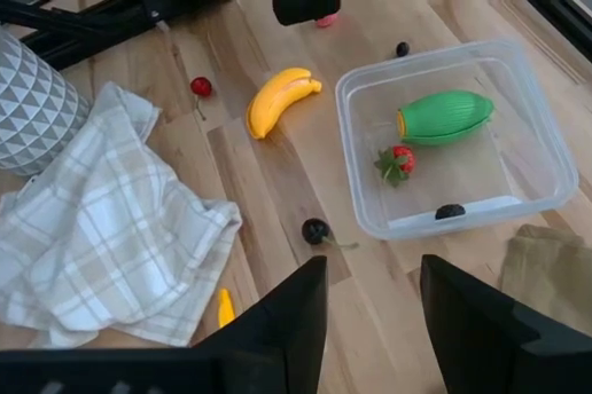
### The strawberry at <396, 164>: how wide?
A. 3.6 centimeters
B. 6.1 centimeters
A.

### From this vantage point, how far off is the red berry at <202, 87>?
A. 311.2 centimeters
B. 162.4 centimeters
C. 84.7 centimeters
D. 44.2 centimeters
D.

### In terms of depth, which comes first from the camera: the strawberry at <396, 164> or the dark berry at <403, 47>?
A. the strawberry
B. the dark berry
A.

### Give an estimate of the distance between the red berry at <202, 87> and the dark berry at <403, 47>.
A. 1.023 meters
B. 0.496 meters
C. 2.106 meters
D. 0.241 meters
D.

